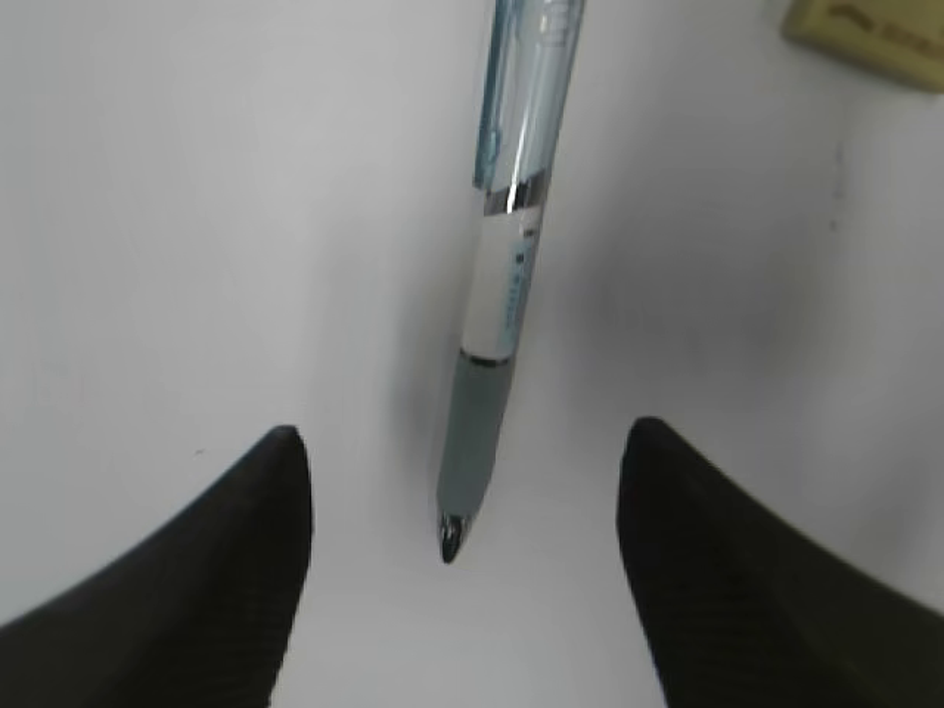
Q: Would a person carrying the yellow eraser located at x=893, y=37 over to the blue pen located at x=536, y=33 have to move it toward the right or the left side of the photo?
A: left
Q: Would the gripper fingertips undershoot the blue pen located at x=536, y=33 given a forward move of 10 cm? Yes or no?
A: no
